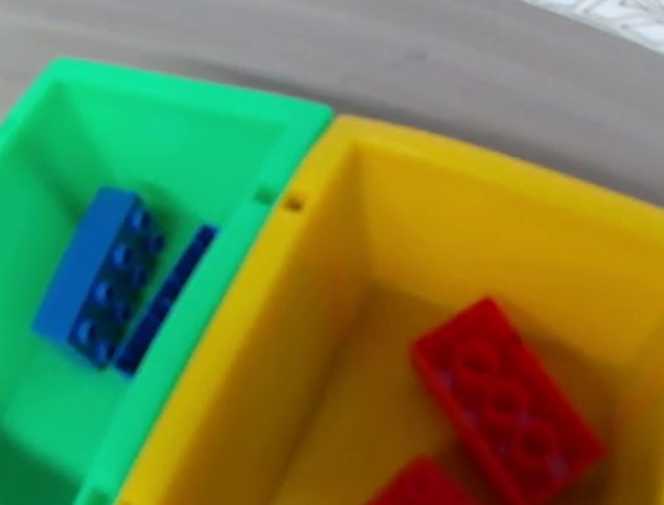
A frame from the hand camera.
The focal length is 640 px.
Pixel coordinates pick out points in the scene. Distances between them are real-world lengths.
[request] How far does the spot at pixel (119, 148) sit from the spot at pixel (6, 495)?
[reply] 142 mm
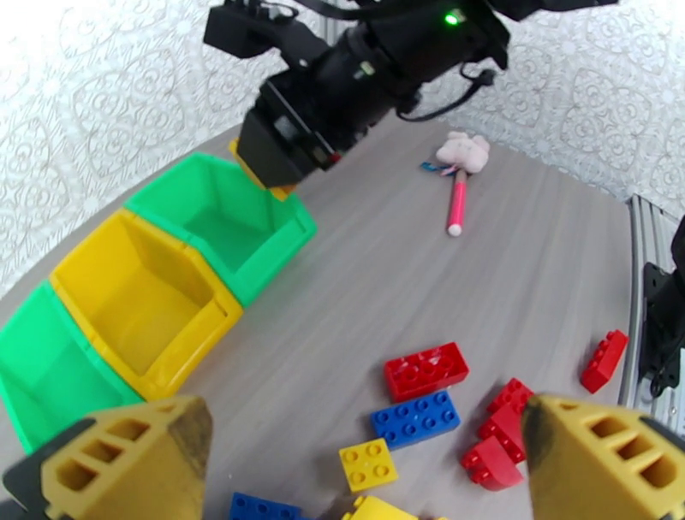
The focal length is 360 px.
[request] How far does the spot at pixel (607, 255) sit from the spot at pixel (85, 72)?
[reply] 784 mm
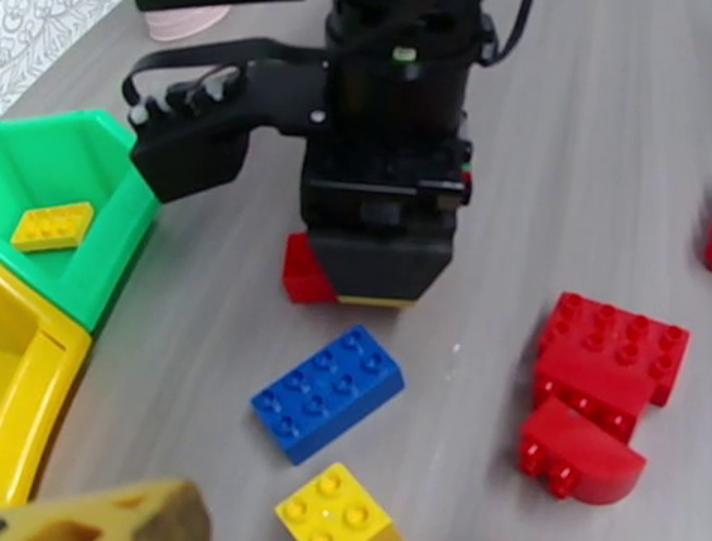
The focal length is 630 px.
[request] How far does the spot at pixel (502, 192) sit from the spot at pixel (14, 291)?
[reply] 277 mm
